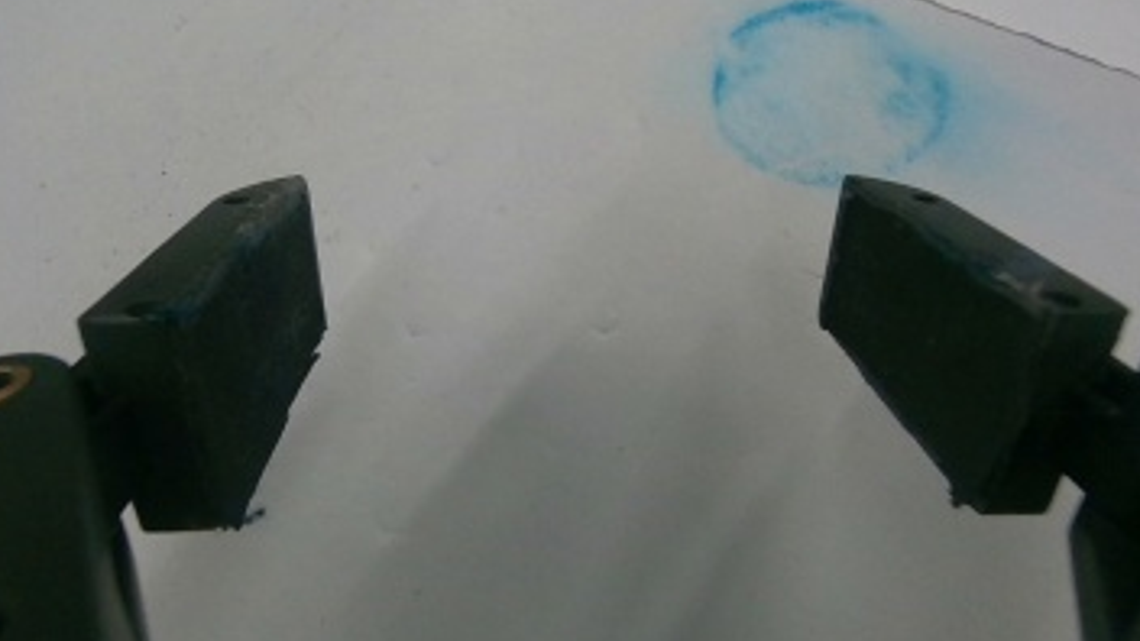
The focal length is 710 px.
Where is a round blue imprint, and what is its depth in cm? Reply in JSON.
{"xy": [830, 95], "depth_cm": 14.4}
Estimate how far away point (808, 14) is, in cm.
15.5
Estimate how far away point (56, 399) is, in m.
0.07
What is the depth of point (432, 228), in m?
0.15
